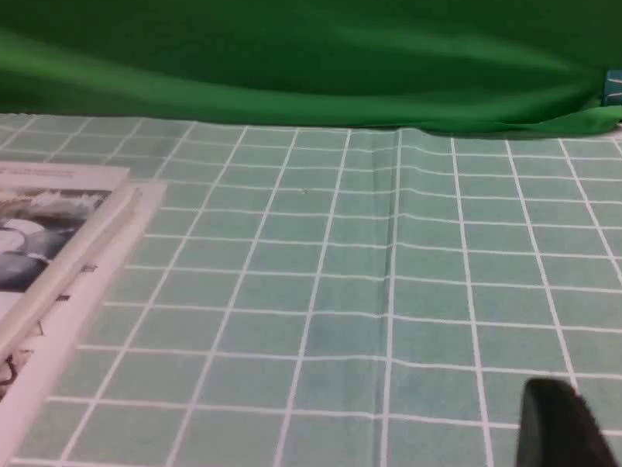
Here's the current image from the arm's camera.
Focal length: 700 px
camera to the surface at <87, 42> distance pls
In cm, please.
It's about 64.6 cm away.
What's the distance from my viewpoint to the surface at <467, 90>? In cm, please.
That's 61.9 cm.
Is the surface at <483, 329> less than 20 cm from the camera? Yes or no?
No.
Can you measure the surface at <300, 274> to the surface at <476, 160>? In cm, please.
20.9 cm or so.
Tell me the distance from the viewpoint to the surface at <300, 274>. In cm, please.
Maybe 44.2 cm.
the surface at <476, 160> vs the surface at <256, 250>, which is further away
I'd go with the surface at <476, 160>.
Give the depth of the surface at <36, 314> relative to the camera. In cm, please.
That's 38.8 cm.
